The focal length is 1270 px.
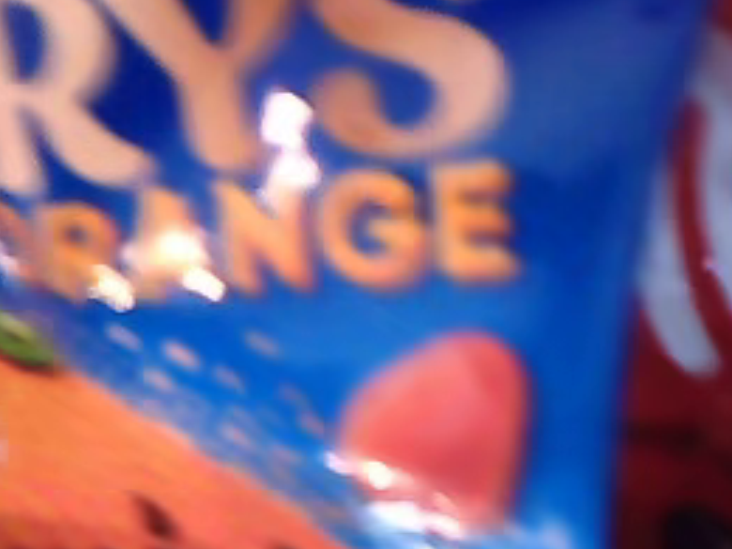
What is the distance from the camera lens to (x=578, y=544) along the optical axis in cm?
9.9

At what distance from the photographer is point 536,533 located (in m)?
0.10

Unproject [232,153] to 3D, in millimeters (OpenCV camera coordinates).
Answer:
(-10, -9, 94)

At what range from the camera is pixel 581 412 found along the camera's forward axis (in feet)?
0.31

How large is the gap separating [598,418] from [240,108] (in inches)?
1.37

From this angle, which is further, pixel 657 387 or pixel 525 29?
pixel 657 387

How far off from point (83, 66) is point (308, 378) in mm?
29

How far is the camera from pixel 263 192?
0.09 metres

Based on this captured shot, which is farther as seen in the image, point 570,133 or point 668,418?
point 668,418

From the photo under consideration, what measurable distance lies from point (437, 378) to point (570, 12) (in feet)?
0.09

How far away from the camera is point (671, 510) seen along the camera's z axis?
0.413 feet

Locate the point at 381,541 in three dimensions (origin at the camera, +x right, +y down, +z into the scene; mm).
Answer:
(1, 22, 104)

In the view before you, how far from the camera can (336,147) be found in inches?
3.65

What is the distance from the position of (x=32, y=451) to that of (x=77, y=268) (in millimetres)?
23

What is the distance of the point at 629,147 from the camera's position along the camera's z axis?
0.09m

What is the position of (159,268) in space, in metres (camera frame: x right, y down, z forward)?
(-0.016, 0.000, 0.099)

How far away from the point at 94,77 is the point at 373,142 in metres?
0.02

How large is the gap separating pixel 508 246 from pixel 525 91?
0.037ft

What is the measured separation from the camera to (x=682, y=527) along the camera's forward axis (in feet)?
0.42

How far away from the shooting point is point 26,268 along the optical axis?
0.340 ft
